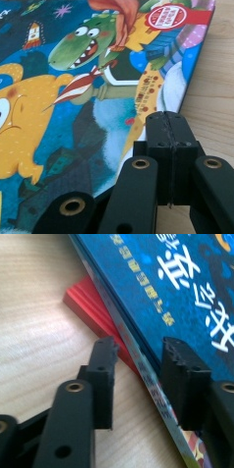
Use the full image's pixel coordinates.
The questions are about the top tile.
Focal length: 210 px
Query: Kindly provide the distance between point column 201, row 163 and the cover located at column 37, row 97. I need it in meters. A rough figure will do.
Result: They're about 0.12 meters apart.
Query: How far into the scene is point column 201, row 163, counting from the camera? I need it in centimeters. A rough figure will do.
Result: The camera is 7 centimeters from point column 201, row 163.
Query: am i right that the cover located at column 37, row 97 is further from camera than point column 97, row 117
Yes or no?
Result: Yes
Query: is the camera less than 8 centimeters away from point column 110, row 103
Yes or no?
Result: No
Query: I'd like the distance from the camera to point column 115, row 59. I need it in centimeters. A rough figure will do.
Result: 14 centimeters or so.
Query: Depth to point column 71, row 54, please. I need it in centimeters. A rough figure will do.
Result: Point column 71, row 54 sits about 17 centimeters away.
